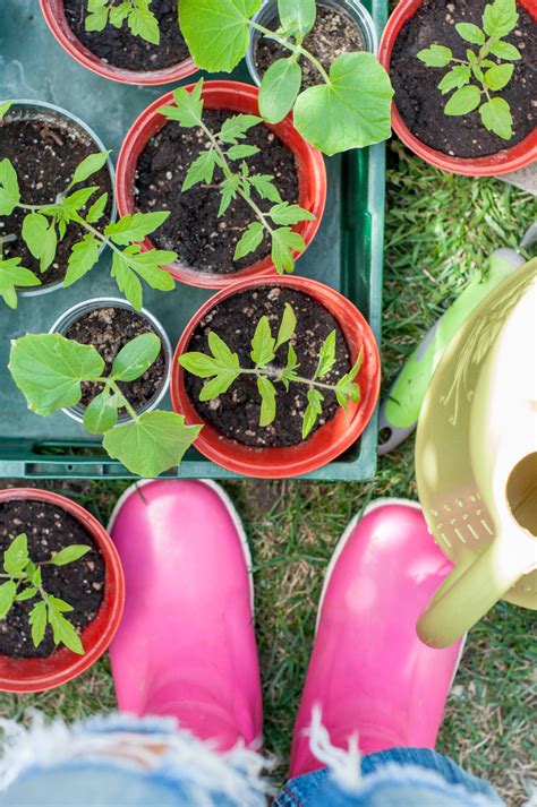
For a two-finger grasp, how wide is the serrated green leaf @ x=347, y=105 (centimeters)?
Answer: Around 5.8 cm
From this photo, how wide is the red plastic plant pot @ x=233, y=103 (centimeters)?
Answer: Around 13.1 cm
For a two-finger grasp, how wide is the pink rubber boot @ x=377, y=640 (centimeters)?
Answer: Around 10.2 cm
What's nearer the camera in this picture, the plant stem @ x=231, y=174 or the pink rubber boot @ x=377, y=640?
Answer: The plant stem
